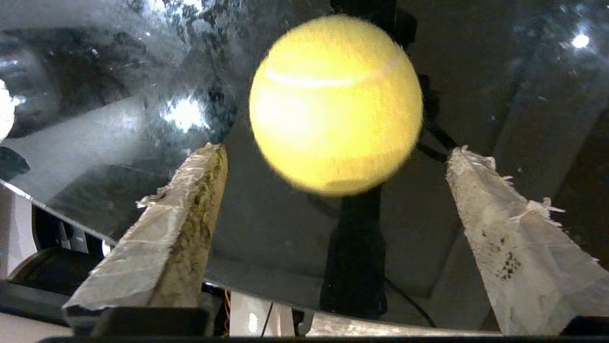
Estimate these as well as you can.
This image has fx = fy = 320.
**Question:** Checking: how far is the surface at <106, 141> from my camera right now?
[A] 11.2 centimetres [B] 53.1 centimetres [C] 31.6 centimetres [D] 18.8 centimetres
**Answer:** D

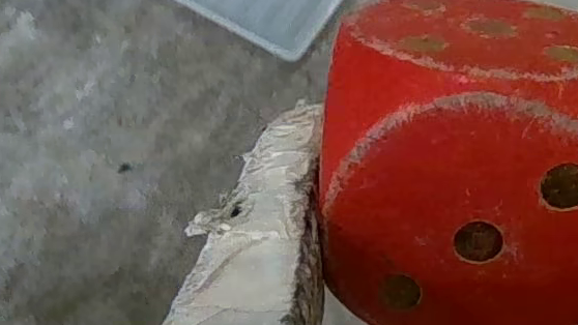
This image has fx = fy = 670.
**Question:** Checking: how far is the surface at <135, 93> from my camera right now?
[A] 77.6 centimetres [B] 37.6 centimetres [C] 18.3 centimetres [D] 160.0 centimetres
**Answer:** A

